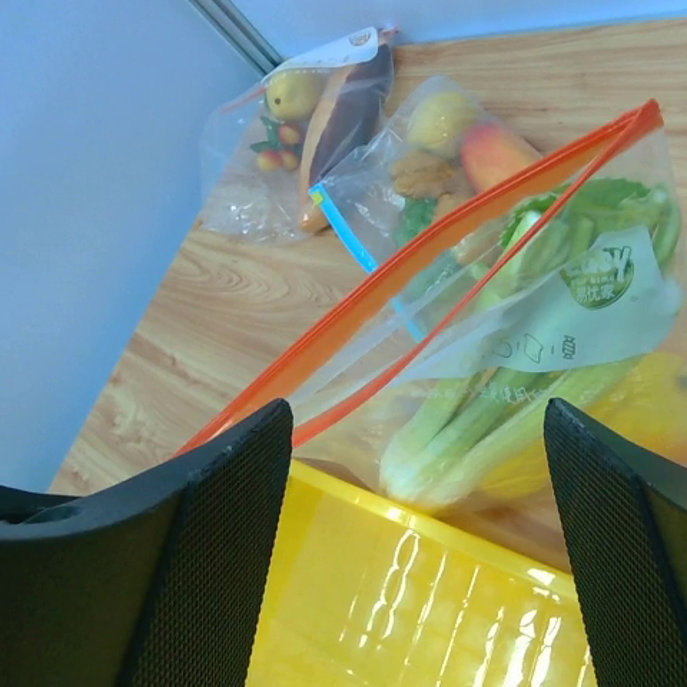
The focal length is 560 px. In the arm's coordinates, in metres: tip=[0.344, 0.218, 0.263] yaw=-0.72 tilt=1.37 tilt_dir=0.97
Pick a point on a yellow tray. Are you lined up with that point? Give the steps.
Yellow tray: pixel (382, 597)
Where the gripper would land if lowered vertically: (621, 534)
Gap right in the image ~ -0.174 m
Gap up in the image ~ -0.031 m
Image right, in the arm's axes = (cos(yaw), sin(yaw)) = (cos(-0.72), sin(-0.72)) = (0.752, -0.659)
Image up, in the arm's axes = (-sin(yaw), cos(yaw)) = (0.659, 0.752)
Move = gap right * image right + gap up * image up = -0.174 * (0.752, -0.659) + (-0.031) * (0.659, 0.752) = (-0.151, 0.091) m
New position = tip + move = (0.344, 0.218) + (-0.151, 0.091) = (0.193, 0.309) m
Distance to move = sqrt((-0.151)**2 + 0.091**2) = 0.176 m
Lined up (within 0.02 m)? 0.176 >= 0.02, so no
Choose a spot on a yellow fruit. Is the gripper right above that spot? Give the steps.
Yellow fruit: pixel (437, 125)
Where the gripper would land if lowered vertically: (621, 534)
Gap right in the image ~ -0.086 m
Gap up in the image ~ 0.333 m
Image right, in the arm's axes = (cos(yaw), sin(yaw)) = (cos(-0.72), sin(-0.72)) = (0.752, -0.659)
Image up, in the arm's axes = (-sin(yaw), cos(yaw)) = (0.659, 0.752)
Move = gap right * image right + gap up * image up = -0.086 * (0.752, -0.659) + 0.333 * (0.659, 0.752) = (0.155, 0.307) m
New position = tip + move = (0.344, 0.218) + (0.155, 0.307) = (0.499, 0.525) m
Distance to move = sqrt(0.155**2 + 0.307**2) = 0.344 m
Lined up (within 0.02 m)? 0.344 >= 0.02, so no
